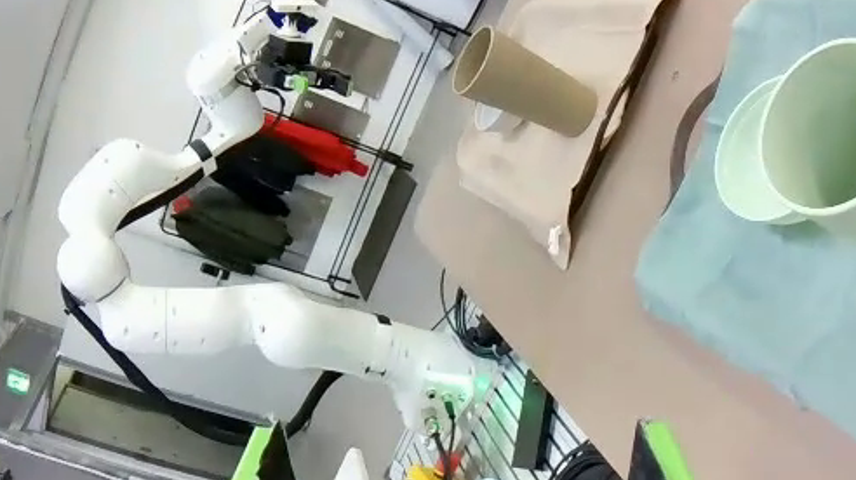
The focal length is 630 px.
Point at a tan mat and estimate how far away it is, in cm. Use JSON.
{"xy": [576, 26], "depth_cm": 79.9}
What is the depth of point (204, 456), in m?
5.171
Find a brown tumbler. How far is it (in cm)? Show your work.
Location: (521, 86)
Edge pixels: (462, 54), (590, 117)
Apparent span = √((590 - 462)² + (117 - 54)²) = 143 px
Physical span ≈ 17.1 cm
Depth = focal length × physical span / apparent span = 630 × 17.1 / 143 = 75.3 cm
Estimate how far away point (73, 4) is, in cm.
326.7
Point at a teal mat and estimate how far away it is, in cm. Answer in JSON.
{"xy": [827, 319], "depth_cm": 37.1}
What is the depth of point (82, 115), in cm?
373.1
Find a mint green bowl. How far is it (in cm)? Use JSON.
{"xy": [742, 162], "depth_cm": 43.4}
